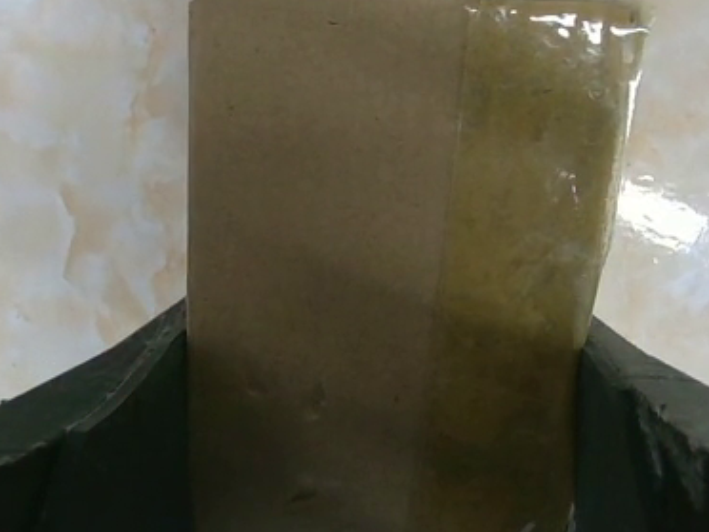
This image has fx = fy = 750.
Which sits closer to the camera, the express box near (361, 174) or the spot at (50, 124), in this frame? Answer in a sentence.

In the comparison between the express box near (361, 174) and the spot at (50, 124), the closer to the camera is the express box near (361, 174).

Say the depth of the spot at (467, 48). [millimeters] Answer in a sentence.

From where the picture was taken, the spot at (467, 48) is about 99 millimetres away.

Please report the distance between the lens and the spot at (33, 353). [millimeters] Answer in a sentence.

The spot at (33, 353) sits 232 millimetres from the camera.

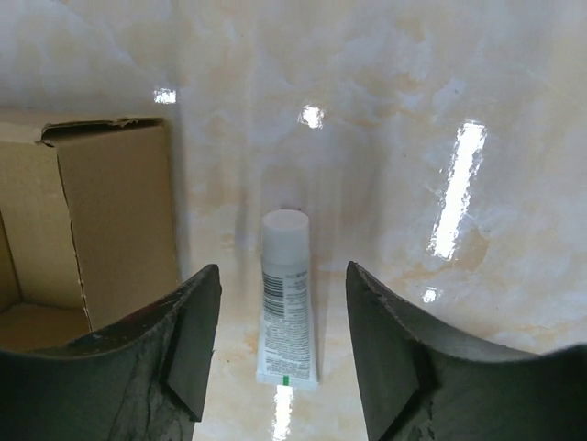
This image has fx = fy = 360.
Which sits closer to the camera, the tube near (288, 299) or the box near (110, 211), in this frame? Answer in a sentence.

In the comparison between the tube near (288, 299) and the box near (110, 211), the closer to the camera is the box.

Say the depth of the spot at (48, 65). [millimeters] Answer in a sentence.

From where the picture was taken, the spot at (48, 65) is about 155 millimetres away.

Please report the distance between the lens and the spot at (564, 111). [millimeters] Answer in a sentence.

The spot at (564, 111) sits 129 millimetres from the camera.

